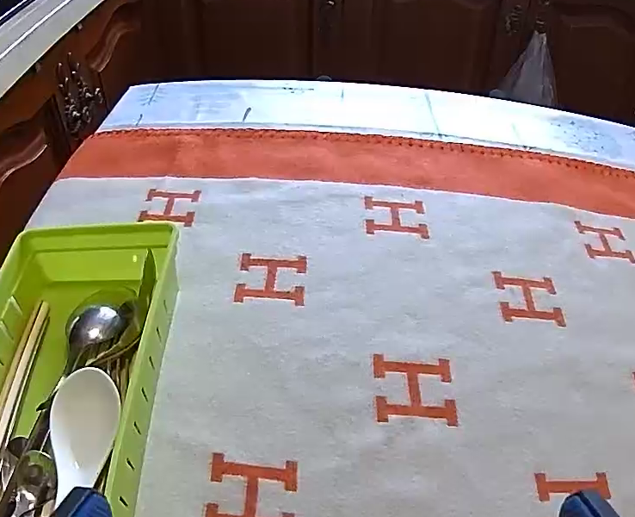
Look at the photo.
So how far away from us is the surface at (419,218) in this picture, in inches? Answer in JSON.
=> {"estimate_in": 15.7}
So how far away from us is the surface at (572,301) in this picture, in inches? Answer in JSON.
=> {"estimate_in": 13.5}
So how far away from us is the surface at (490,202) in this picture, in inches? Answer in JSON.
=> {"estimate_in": 16.4}
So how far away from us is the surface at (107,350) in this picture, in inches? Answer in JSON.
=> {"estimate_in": 11.6}
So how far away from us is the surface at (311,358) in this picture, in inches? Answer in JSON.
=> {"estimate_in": 12.1}
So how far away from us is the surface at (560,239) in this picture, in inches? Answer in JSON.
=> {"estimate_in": 15.3}
